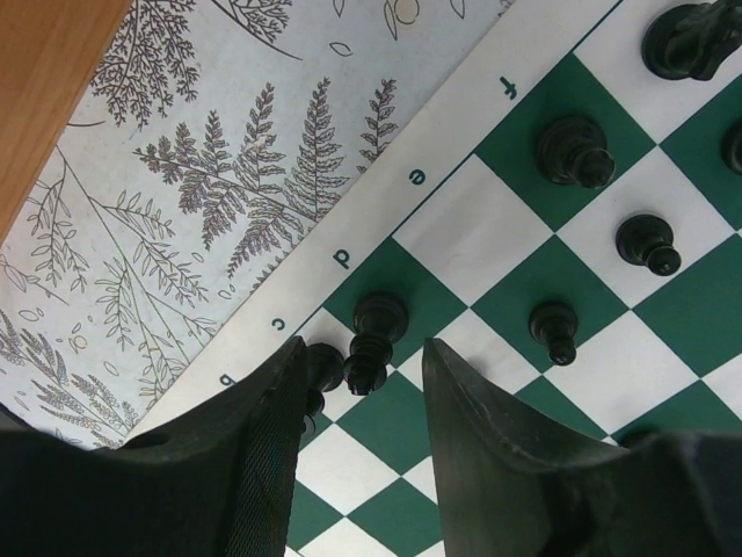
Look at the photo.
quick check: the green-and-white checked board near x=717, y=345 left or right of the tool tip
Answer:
right
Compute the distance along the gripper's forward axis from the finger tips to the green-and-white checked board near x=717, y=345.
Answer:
8 mm
